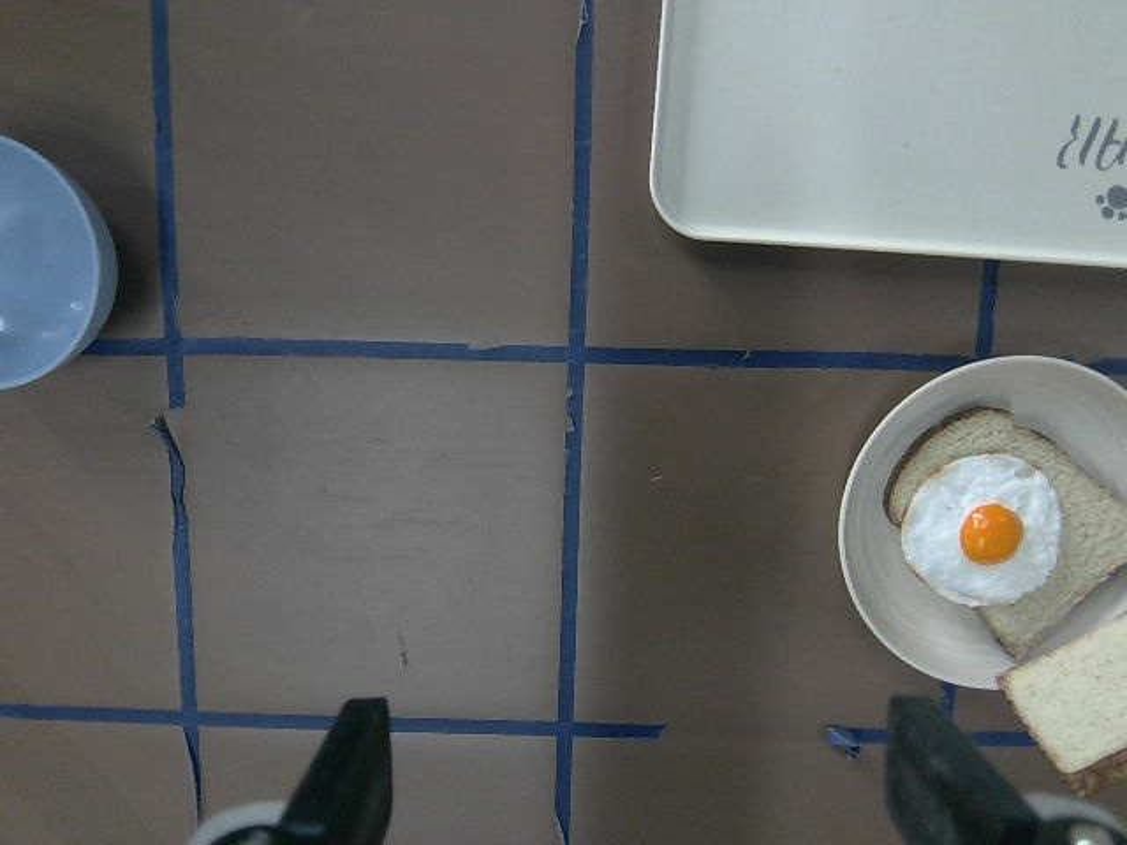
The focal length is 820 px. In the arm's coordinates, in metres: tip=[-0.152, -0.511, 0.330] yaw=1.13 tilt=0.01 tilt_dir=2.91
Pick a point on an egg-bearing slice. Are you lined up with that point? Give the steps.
Egg-bearing slice: pixel (983, 523)
Going straight down, the gripper lands at: (594, 464)
Gap right in the image: about 0.221 m
Gap up in the image: about -0.034 m
Image right, in the arm's axes = (cos(yaw), sin(yaw)) = (cos(1.13), sin(1.13)) = (0.427, 0.904)
Image up, in the arm's axes = (-sin(yaw), cos(yaw)) = (-0.904, 0.427)
Move = gap right * image right + gap up * image up = 0.221 * (0.427, 0.904) + (-0.034) * (-0.904, 0.427) = (0.125, 0.185) m
Goal = tip + move = (-0.152, -0.511) + (0.125, 0.185) = (-0.027, -0.326) m
Distance to move = sqrt(0.125^2 + 0.185^2) = 0.223 m
Lined up (within 0.02 m)? 0.223 >= 0.02, so no
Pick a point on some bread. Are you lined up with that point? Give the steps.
Bread: pixel (1094, 544)
Going straight down, the gripper lands at: (594, 464)
Gap right in the image: about 0.291 m
Gap up in the image: about -0.050 m
Image right, in the arm's axes = (cos(yaw), sin(yaw)) = (cos(1.13), sin(1.13)) = (0.427, 0.904)
Image up, in the arm's axes = (-sin(yaw), cos(yaw)) = (-0.904, 0.427)
Move = gap right * image right + gap up * image up = 0.291 * (0.427, 0.904) + (-0.050) * (-0.904, 0.427) = (0.169, 0.242) m
Goal = tip + move = (-0.152, -0.511) + (0.169, 0.242) = (0.017, -0.269) m
Distance to move = sqrt(0.169^2 + 0.242^2) = 0.295 m
Lined up (within 0.02 m)? 0.295 >= 0.02, so no
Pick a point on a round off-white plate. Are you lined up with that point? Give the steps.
Round off-white plate: pixel (1053, 396)
Going straight down, the gripper lands at: (594, 464)
Gap right in the image: about 0.267 m
Gap up in the image: about 0.036 m
Image right, in the arm's axes = (cos(yaw), sin(yaw)) = (cos(1.13), sin(1.13)) = (0.427, 0.904)
Image up, in the arm's axes = (-sin(yaw), cos(yaw)) = (-0.904, 0.427)
Move = gap right * image right + gap up * image up = 0.267 * (0.427, 0.904) + 0.036 * (-0.904, 0.427) = (0.081, 0.257) m
Goal = tip + move = (-0.152, -0.511) + (0.081, 0.257) = (-0.071, -0.254) m
Distance to move = sqrt(0.081^2 + 0.257^2) = 0.269 m
Lined up (within 0.02 m)? 0.269 >= 0.02, so no
